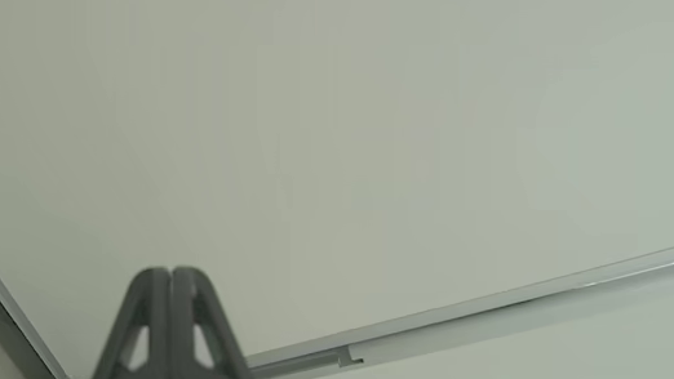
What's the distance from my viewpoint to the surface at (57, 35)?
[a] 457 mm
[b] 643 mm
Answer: b
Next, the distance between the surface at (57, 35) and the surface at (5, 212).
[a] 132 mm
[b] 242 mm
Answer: b
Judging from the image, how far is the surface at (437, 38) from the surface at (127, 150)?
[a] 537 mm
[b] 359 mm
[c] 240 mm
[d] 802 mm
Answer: b
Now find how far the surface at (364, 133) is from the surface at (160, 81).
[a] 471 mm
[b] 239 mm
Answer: b
